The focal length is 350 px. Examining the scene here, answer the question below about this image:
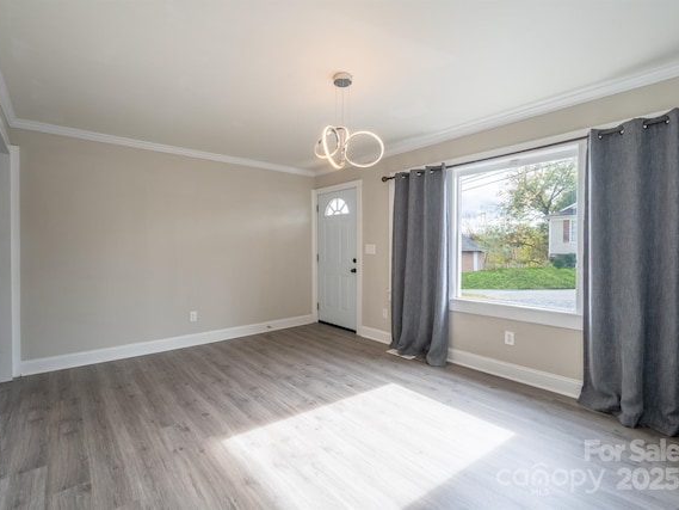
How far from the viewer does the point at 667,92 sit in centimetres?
251

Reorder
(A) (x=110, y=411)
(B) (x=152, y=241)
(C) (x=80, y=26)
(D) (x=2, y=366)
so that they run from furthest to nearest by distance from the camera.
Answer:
(B) (x=152, y=241) → (D) (x=2, y=366) → (A) (x=110, y=411) → (C) (x=80, y=26)

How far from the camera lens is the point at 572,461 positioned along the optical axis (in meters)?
2.09

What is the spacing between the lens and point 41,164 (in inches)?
130

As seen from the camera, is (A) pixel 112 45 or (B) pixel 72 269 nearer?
(A) pixel 112 45

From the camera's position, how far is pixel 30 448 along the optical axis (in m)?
2.09

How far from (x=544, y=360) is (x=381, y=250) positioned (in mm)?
2111

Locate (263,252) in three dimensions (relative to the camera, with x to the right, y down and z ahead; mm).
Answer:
(-1105, -33, 4943)

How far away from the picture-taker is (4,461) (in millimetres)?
1951

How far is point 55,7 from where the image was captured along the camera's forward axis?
1.73 meters

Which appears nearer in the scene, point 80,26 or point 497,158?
point 80,26

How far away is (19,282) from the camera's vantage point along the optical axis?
319cm

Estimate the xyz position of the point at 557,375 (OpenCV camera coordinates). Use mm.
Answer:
(1841, 1021, 3022)

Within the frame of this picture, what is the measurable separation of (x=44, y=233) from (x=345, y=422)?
337 cm

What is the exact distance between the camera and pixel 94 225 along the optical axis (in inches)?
141

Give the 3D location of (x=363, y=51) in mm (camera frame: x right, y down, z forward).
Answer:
(144, -1267, 2180)

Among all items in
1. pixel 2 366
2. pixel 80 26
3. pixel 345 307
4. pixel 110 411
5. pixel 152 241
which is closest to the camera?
pixel 80 26

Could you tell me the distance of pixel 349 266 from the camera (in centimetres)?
500

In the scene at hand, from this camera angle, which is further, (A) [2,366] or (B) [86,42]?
(A) [2,366]

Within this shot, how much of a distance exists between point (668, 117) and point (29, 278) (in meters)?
5.38

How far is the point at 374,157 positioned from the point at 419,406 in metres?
3.13

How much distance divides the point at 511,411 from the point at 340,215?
3.27 meters

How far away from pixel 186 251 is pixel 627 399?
439 centimetres
